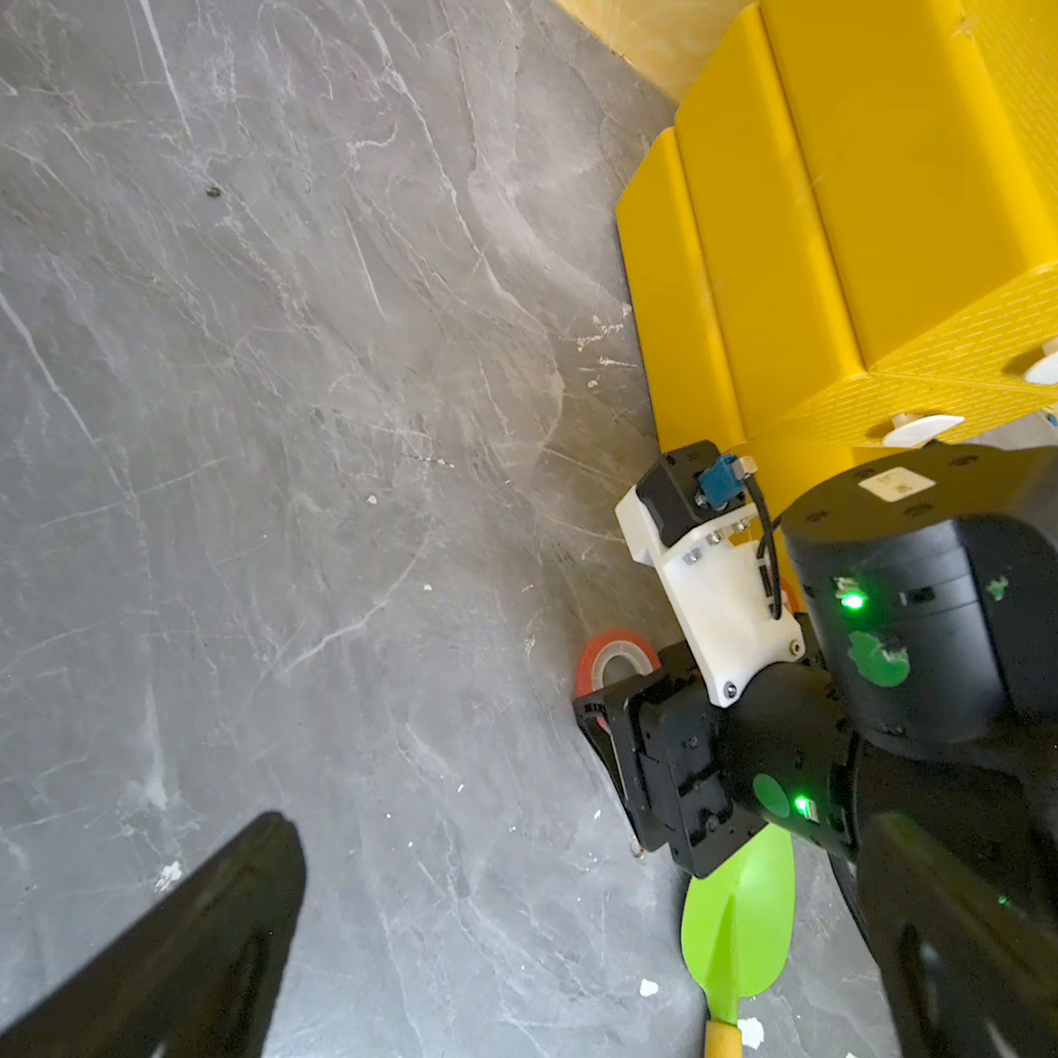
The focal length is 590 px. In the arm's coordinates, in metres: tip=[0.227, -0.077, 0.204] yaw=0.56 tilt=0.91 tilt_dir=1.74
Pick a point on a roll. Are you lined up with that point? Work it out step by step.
Roll: pixel (614, 652)
Going straight down, the gripper lands at: (375, 779)
Offset right in the picture: about 0.123 m
Offset up in the picture: about 0.059 m
Picture right, in the arm's axes = (cos(yaw), sin(yaw)) = (cos(0.56), sin(0.56)) = (0.847, 0.531)
Picture up, in the arm's axes = (-sin(yaw), cos(yaw)) = (-0.531, 0.847)
Move = offset right * picture right + offset up * picture up = 0.123 * (0.847, 0.531) + 0.059 * (-0.531, 0.847) = (0.073, 0.115) m
Goal = tip + move = (0.227, -0.077) + (0.073, 0.115) = (0.300, 0.038) m
Distance to move = sqrt(0.073^2 + 0.115^2) = 0.136 m
Lined up (within 0.02 m)? 0.136 >= 0.02, so no
